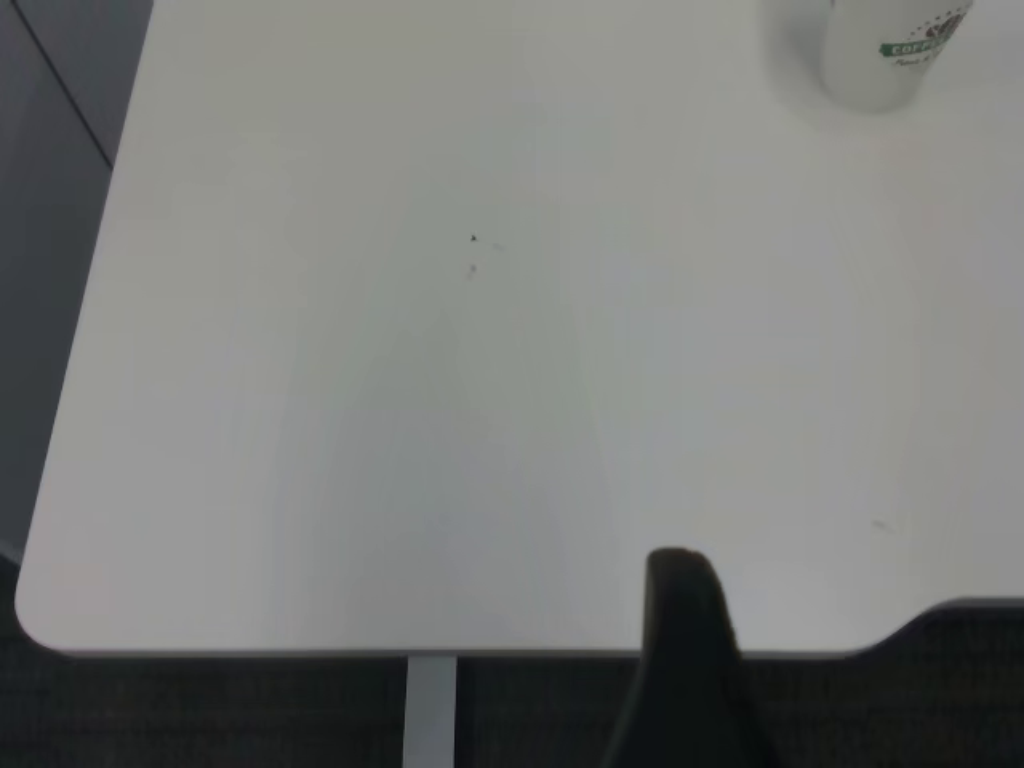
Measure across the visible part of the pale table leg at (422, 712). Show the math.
Real span ≈ 6.4 cm
Edge pixels: (405, 712), (455, 712)
Span in pixels = 455 − 405 = 50 px
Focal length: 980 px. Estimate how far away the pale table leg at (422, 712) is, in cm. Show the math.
Depth = focal length × real span ÷ span in pixels = 980 × 6.4 ÷ 50 = 125.4 cm
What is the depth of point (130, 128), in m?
0.621
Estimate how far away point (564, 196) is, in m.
0.585
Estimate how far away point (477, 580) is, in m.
0.484
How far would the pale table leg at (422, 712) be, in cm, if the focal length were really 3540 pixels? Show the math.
Depth = focal length × real span ÷ span in pixels = 3540 × 6.4 ÷ 50 = 453.1 cm
